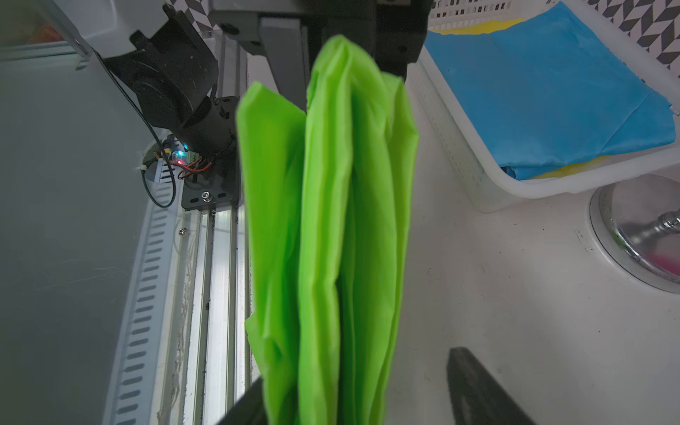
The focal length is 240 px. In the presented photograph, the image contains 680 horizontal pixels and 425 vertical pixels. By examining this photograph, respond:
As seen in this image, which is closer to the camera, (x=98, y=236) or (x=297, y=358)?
(x=297, y=358)

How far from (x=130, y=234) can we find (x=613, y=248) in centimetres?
60.0

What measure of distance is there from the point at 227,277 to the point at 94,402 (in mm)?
152

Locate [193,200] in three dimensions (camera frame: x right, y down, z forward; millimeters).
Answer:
(-191, -14, 314)

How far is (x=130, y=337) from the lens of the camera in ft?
0.839

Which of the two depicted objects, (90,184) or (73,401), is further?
(90,184)

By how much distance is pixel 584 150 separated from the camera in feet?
0.860

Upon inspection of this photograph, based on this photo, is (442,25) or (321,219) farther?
(442,25)

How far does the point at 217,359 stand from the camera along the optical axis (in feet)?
0.809

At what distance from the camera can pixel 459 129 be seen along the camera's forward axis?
28.7cm

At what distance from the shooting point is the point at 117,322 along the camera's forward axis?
0.861ft

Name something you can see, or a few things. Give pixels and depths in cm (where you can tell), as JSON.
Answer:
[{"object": "white basket", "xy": [460, 146]}, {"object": "fabric", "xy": [331, 221], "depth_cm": 6.4}]

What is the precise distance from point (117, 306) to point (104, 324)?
0.061ft

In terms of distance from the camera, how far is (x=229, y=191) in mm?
316

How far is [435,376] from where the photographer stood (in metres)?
0.238

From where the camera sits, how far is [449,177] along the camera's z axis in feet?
1.106

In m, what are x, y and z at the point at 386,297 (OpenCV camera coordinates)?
(0.015, 0.025, 0.074)

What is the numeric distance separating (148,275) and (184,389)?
0.128m
